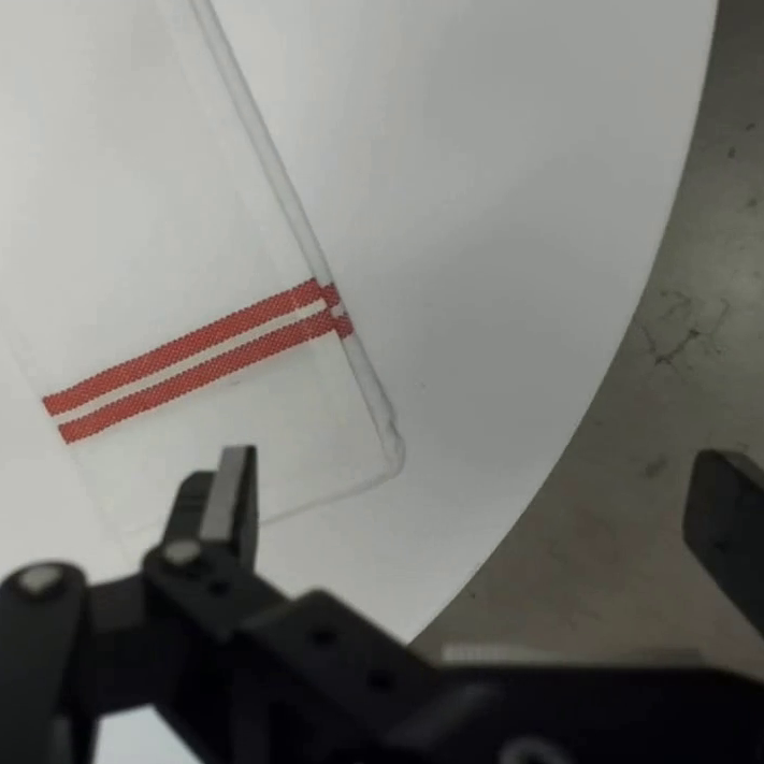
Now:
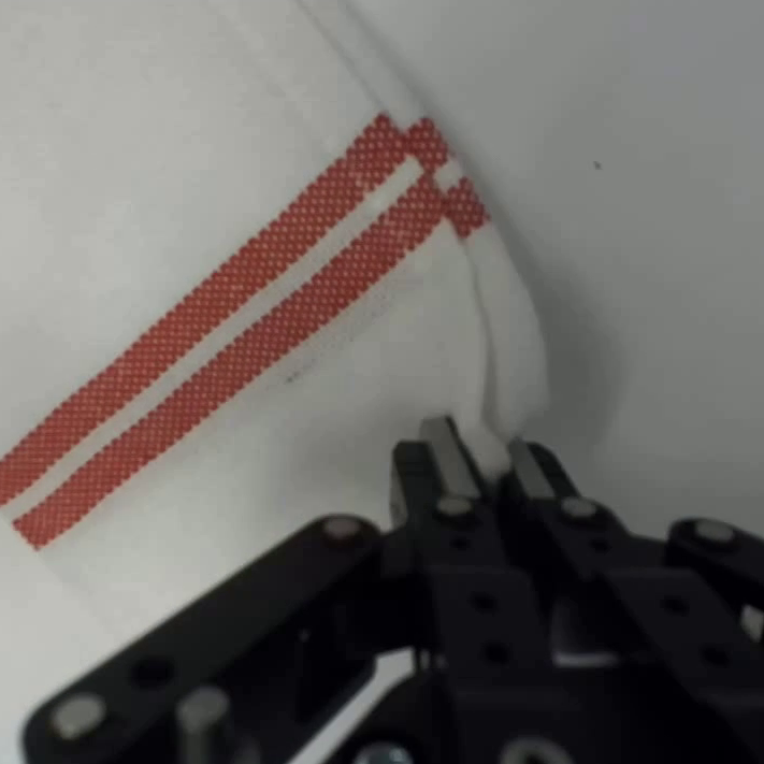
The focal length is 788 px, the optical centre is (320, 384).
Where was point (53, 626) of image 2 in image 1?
[84, 539]
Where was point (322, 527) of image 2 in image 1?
on the gripper
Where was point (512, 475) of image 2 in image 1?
on the gripper
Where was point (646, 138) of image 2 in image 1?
[452, 381]
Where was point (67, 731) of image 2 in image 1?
on the gripper
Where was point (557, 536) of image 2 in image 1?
on the gripper
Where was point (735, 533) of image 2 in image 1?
on the gripper
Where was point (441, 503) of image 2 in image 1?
on the gripper
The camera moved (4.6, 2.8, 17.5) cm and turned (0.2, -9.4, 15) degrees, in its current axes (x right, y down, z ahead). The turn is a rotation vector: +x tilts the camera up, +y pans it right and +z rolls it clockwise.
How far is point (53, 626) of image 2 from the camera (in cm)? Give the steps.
Same point in image 1: (84, 539)
Lens distortion: small
Without the rotation = (84, 539) rotated by (-0.2, 9.4, -15) degrees = (264, 575)
Disparity in x = 264 − 53 = 211 px
Pixels from centre = 264 − 320 = -56 px
Depth = (focal length × move right − pixels from centre × move ahead) ÷ disparity = (788 × 4.6 − (-56) × 17.5) ÷ 211 = (3624.8 − (-980)) ÷ 211 = 4604.8 ÷ 211 = 21.8 cm
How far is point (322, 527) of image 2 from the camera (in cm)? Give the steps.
Same point in image 1: it moves with the camera, so can't triangulate
Depth ≈ 12.1 cm
